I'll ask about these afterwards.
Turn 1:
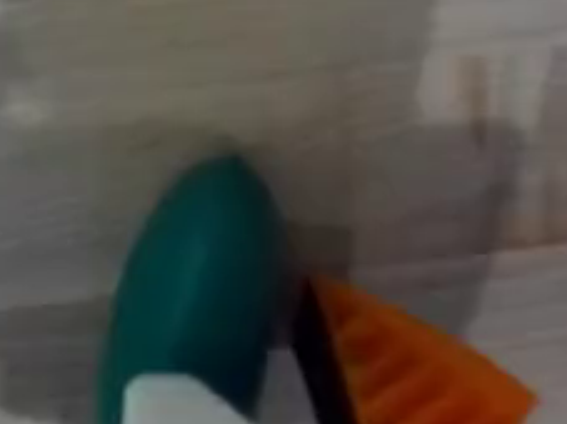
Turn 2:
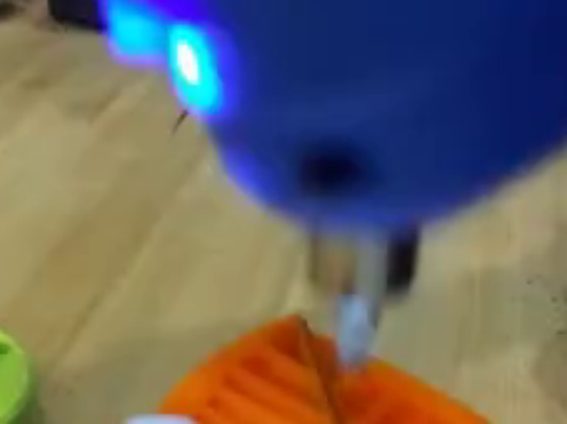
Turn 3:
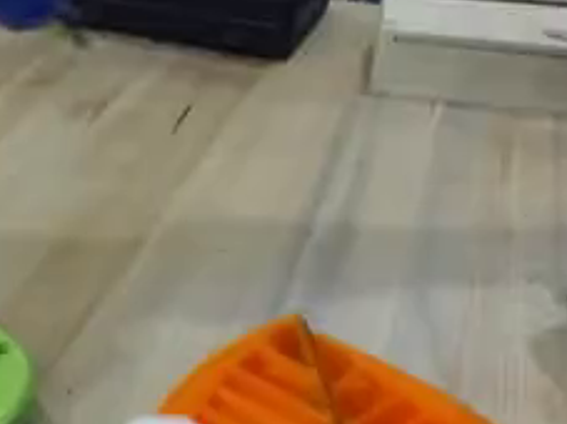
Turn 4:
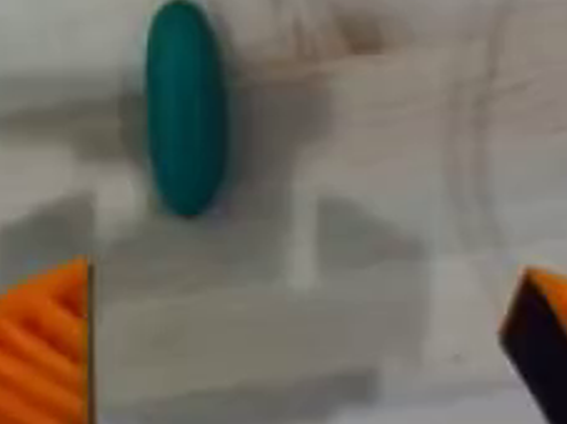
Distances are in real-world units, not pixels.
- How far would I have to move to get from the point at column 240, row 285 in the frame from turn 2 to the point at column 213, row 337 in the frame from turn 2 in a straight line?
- About 5.1cm.
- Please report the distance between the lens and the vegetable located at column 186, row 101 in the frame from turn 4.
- About 38.4cm.
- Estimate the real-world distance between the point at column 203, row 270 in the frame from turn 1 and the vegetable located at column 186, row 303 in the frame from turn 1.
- About 0.7cm.
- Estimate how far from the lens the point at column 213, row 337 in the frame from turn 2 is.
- About 46.6cm.
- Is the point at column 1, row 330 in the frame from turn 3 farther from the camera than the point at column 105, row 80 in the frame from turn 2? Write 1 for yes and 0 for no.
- 0
